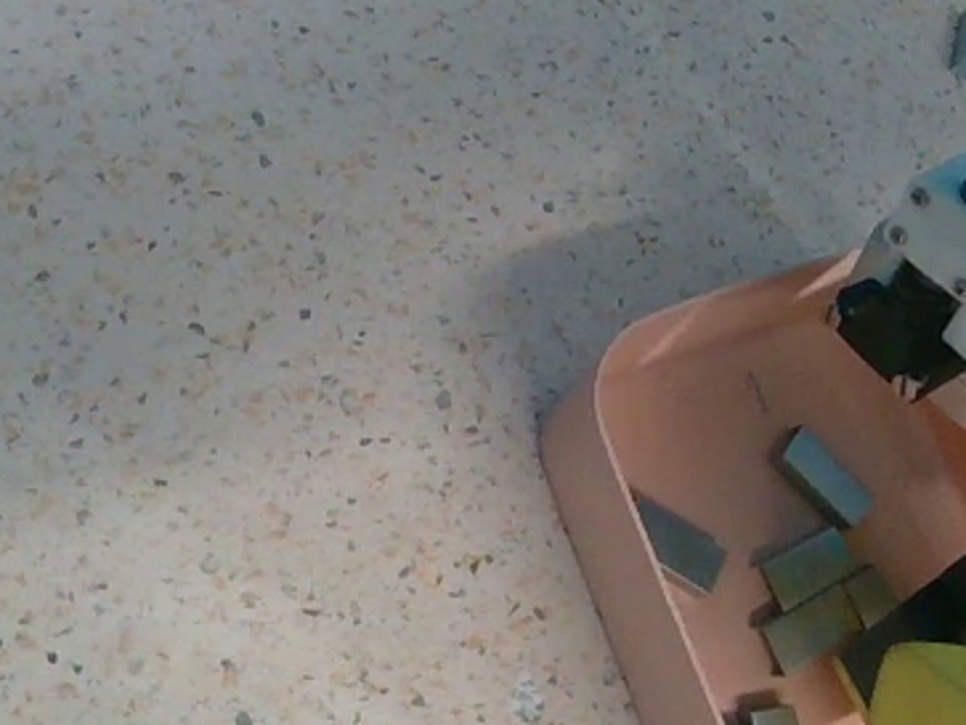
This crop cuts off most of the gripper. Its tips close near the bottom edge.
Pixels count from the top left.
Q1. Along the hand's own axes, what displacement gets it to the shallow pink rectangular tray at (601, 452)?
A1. It's 1.5 in to the right, 2.1 in down and 4.6 in forward.

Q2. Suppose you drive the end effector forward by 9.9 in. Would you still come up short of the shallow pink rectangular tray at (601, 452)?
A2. no

